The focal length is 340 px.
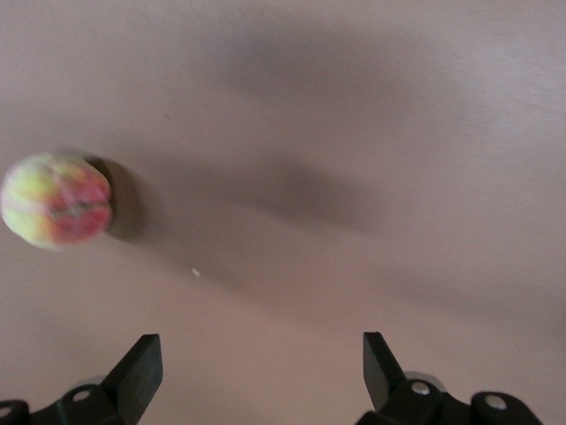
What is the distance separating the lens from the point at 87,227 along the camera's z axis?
0.288 meters

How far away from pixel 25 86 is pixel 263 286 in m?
0.275

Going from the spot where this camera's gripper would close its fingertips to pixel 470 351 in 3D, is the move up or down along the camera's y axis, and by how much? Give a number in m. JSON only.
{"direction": "down", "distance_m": 0.049}

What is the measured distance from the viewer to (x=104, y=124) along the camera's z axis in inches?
11.39

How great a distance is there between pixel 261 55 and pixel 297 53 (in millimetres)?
25

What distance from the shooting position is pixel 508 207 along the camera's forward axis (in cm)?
21.9

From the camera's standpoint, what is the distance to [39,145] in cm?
32.0

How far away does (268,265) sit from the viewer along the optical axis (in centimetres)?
29.3

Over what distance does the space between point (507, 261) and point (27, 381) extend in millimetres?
635

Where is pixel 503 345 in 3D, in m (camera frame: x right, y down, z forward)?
(0.165, 0.100, 0.256)

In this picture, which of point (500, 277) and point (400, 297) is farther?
point (400, 297)

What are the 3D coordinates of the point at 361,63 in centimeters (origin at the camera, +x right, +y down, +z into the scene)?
(4.8, -9.4, 21.4)

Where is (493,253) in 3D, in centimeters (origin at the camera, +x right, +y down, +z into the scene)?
(14.3, 2.7, 23.3)

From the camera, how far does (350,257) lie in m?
0.267

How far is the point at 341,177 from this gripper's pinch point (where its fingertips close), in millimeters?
129

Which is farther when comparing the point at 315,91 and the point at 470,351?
the point at 470,351

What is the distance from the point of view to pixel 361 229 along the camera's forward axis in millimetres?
256

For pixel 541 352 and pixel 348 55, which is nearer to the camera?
pixel 348 55

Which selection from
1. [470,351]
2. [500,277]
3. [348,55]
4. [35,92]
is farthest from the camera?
[35,92]

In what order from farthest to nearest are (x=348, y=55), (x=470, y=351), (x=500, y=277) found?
(x=470, y=351), (x=500, y=277), (x=348, y=55)

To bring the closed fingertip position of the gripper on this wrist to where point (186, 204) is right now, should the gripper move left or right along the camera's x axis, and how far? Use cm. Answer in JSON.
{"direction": "left", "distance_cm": 7.5}

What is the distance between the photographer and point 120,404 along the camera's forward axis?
0.112m

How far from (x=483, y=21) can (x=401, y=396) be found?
19.7 centimetres

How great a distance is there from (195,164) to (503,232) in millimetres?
231

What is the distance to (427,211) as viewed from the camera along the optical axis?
23.6 cm

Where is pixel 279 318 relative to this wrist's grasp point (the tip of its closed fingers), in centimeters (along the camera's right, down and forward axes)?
(0.6, 3.5, 14.8)

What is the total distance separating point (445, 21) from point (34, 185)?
0.299m
